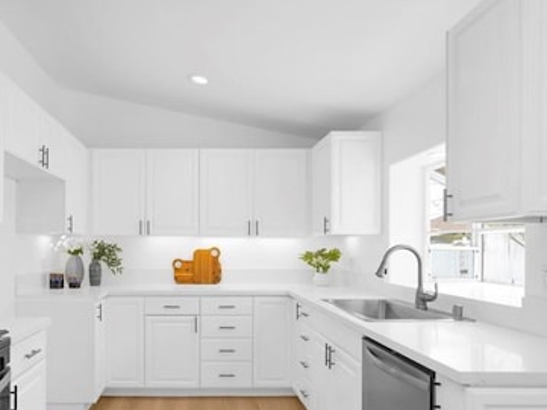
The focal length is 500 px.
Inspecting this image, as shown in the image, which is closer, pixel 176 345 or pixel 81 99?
pixel 176 345

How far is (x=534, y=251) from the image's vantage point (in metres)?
2.25

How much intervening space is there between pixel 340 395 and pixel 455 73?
172cm

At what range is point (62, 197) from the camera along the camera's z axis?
3.65 m

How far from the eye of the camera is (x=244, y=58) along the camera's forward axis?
335 cm

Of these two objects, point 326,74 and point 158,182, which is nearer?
point 326,74

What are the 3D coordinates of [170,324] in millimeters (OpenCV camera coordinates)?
(-866, 1005, 4064)

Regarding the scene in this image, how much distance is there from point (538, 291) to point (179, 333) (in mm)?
2744

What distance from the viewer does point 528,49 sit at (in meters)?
1.76

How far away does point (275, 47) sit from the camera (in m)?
3.13

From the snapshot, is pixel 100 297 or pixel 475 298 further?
pixel 100 297

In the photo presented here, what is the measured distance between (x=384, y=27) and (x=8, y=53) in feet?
8.10

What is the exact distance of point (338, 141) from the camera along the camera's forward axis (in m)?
4.15

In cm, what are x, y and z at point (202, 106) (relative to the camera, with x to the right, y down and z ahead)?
(-67, -90, 464)

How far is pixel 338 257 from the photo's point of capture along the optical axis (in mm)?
4629

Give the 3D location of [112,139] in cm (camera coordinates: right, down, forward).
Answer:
(-160, -64, 489)

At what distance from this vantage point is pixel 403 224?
3886mm

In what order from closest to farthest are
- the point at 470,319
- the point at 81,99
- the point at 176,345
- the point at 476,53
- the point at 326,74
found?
the point at 476,53, the point at 470,319, the point at 326,74, the point at 176,345, the point at 81,99

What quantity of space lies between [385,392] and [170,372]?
8.01ft

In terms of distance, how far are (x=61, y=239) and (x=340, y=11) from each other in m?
3.16

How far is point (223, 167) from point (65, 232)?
1575mm

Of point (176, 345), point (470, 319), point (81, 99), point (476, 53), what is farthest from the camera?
point (81, 99)

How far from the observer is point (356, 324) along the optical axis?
2.43 metres
